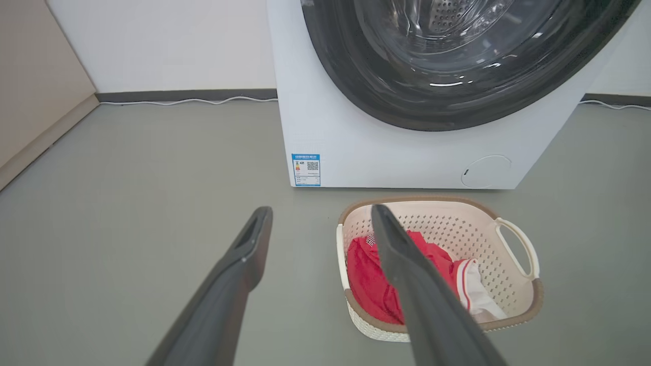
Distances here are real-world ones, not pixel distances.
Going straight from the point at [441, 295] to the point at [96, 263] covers 808 mm.
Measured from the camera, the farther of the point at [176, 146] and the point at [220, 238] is the point at [176, 146].
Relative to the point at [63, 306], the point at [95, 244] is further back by 114 mm.
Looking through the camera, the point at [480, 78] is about 451 mm away.
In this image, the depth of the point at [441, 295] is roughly 61 mm.
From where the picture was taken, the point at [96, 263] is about 588 mm away.
